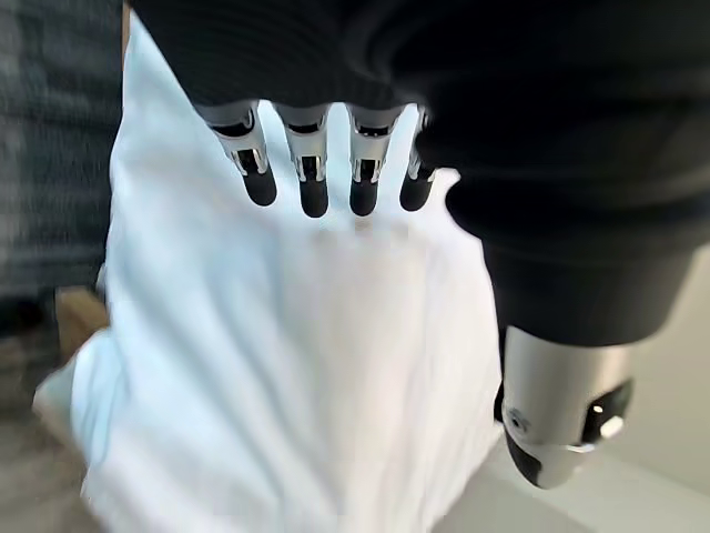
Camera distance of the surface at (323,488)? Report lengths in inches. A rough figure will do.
approximately 10 inches
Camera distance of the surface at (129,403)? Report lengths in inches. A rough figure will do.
approximately 11 inches
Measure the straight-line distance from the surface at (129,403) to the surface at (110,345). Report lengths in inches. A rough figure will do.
approximately 2 inches
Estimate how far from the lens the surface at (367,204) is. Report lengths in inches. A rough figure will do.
approximately 7 inches
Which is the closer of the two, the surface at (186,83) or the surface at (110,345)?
the surface at (186,83)
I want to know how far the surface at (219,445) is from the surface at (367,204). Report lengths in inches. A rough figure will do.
approximately 8 inches
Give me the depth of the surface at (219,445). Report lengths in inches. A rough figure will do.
approximately 10 inches
